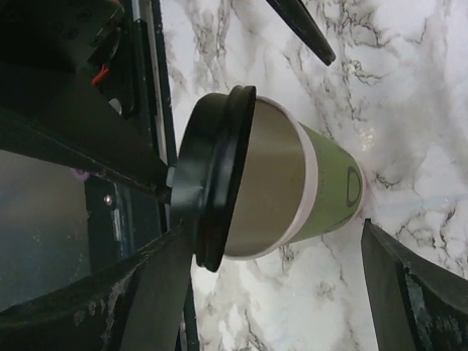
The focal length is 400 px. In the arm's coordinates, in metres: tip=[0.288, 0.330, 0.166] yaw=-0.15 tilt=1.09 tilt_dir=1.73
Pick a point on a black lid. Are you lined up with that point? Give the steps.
Black lid: pixel (213, 147)
Spot straight below the gripper: (394, 235)
Error right in the picture ≈ -0.024 m
Error up in the picture ≈ 0.036 m
Picture right, in the arm's axes = (cos(yaw), sin(yaw)) = (cos(-0.15), sin(-0.15)) = (0.989, -0.149)
Picture up, in the arm's axes = (-sin(yaw), cos(yaw)) = (0.149, 0.989)
Move = error right × picture right + error up × picture up = -0.024 × (0.989, -0.149) + 0.036 × (0.149, 0.989) = (-0.018, 0.039) m
Goal = tip + move = (0.288, 0.330) + (-0.018, 0.039) = (0.270, 0.369) m
Length of the move = √((-0.018)² + 0.039²) = 0.043 m
Lined up (within 0.02 m)? 0.043 ≥ 0.02, so no
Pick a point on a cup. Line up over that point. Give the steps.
Cup: pixel (301, 191)
Spot straight below the gripper: (394, 235)
Error right in the picture ≈ -0.011 m
Error up in the picture ≈ 0.022 m
Picture right, in the arm's axes = (cos(yaw), sin(yaw)) = (cos(-0.15), sin(-0.15)) = (0.989, -0.149)
Picture up, in the arm's axes = (-sin(yaw), cos(yaw)) = (0.149, 0.989)
Move = error right × picture right + error up × picture up = -0.011 × (0.989, -0.149) + 0.022 × (0.149, 0.989) = (-0.008, 0.023) m
Goal = tip + move = (0.288, 0.330) + (-0.008, 0.023) = (0.280, 0.353) m
Length of the move = √((-0.008)² + 0.023²) = 0.024 m
Lined up before moving (within 0.02 m)? 0.024 ≥ 0.02, so no
